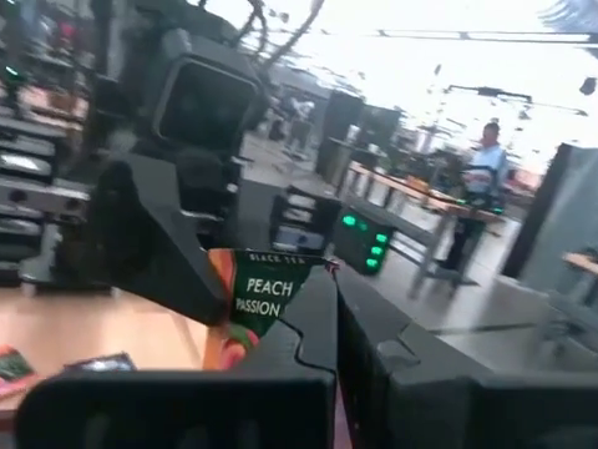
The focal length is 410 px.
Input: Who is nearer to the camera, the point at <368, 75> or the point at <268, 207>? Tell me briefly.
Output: Closer: the point at <268, 207>
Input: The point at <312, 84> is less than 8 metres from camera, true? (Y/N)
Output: Y.
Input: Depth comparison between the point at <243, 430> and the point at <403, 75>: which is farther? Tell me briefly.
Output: The point at <403, 75> lies farther out.
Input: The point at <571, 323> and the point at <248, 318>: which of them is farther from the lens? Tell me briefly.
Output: The point at <571, 323> is farther.
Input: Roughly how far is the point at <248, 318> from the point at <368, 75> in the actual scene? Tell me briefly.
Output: Best guess: 5.02 metres.
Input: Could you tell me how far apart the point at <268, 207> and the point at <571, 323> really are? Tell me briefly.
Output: Looks like 3.68 metres.
